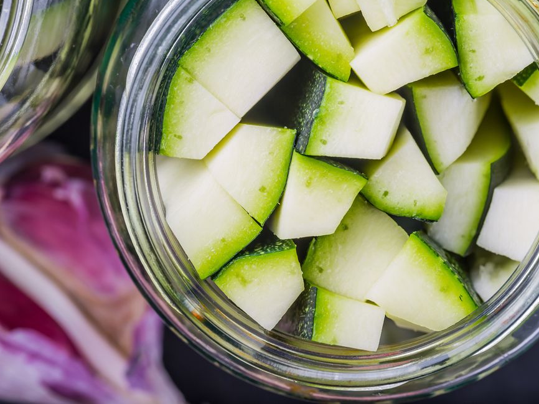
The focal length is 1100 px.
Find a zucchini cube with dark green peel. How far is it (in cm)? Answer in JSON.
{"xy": [473, 184], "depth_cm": 18.2}
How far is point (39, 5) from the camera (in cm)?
17.8
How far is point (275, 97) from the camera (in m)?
0.179
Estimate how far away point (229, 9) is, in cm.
17.2
